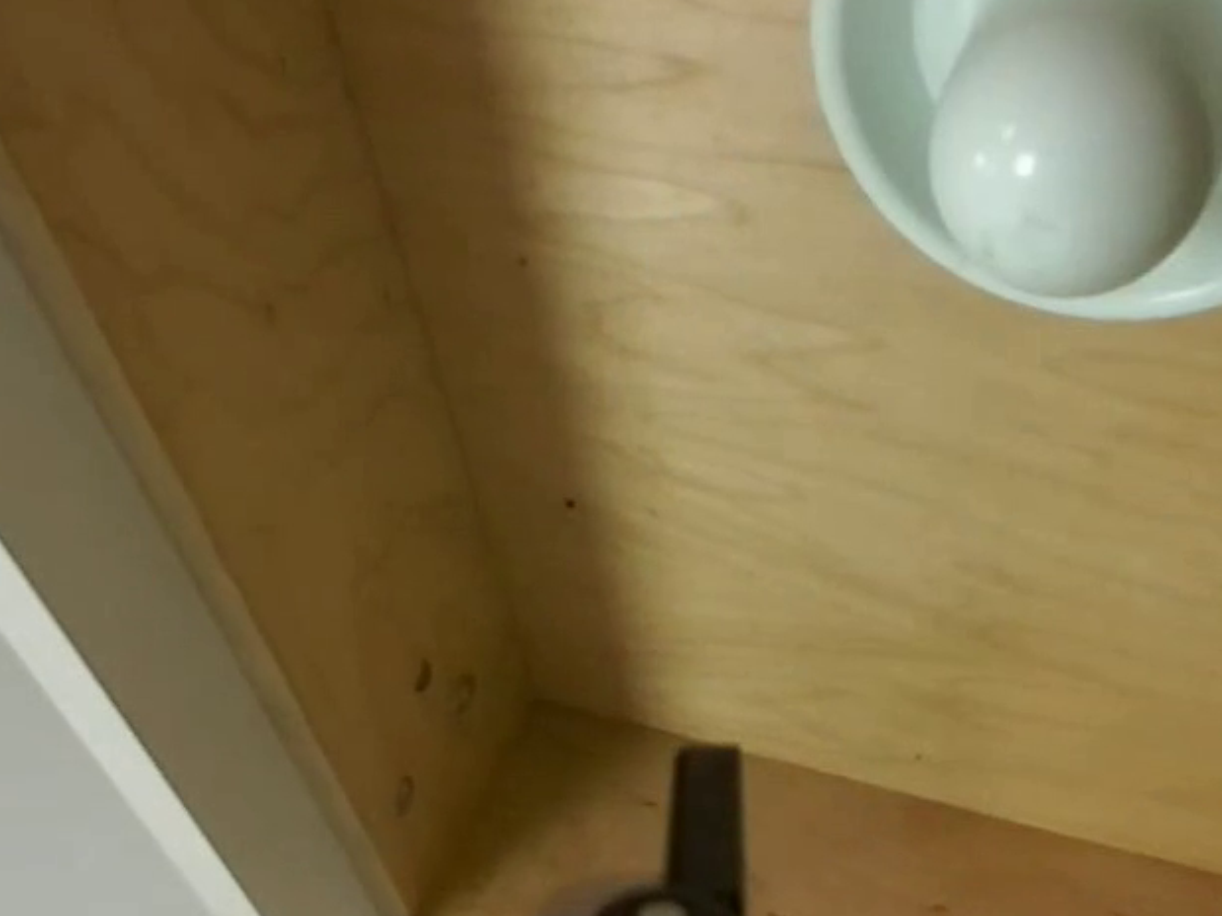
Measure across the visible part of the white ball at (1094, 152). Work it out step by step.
Real span: about 3.8 cm
Endpoints: (930, 152), (1209, 152)
Apparent span = 1209 - 930 = 279 px
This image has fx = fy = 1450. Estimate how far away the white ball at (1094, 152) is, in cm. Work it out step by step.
Distance = focal length * real span / apparent span = 1450 * 3.8 / 279 = 19.7 cm
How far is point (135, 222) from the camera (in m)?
0.263
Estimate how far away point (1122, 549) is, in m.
0.332
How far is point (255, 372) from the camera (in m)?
0.305
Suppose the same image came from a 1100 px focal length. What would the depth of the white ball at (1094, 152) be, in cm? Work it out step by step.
Distance = focal length * real span / apparent span = 1100 * 3.8 / 279 = 15.0 cm
